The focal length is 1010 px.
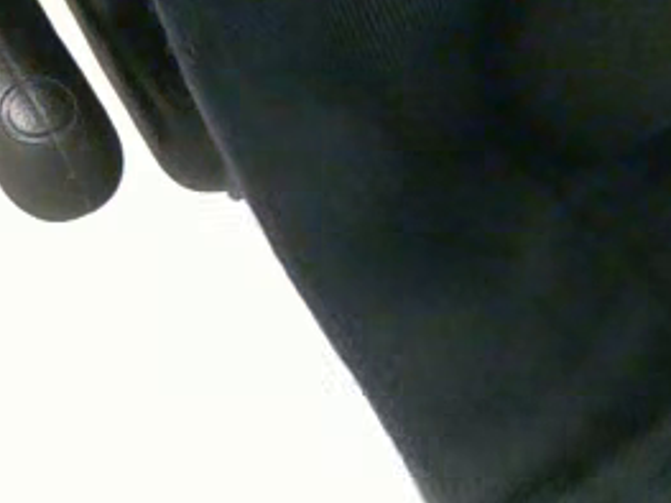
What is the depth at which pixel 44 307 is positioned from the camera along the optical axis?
1.799 ft

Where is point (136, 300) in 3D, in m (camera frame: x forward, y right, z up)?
(0.563, -0.112, -0.027)

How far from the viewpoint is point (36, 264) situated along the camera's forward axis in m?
0.55

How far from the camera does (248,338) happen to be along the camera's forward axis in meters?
0.58

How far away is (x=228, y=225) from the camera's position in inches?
22.61

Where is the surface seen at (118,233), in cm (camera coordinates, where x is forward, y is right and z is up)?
(55.7, -12.1, 1.0)

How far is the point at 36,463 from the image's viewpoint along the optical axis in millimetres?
555

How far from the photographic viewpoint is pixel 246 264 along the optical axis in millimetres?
579

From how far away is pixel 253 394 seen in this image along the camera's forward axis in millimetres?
547

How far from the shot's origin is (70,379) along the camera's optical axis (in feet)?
1.82

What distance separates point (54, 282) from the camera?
549 millimetres
